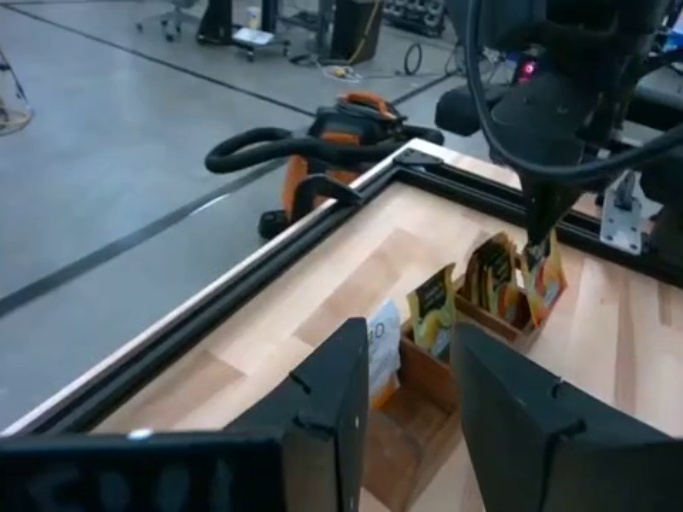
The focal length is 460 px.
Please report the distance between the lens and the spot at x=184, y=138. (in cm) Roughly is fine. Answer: Approximately 271 cm.
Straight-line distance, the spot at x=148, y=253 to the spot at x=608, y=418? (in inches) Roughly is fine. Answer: I'd say 76 in.
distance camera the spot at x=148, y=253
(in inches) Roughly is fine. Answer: 72 in.
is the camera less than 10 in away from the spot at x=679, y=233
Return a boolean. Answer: False
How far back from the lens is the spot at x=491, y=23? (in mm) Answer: Maybe 216 mm.
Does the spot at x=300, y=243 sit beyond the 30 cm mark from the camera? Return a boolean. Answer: True
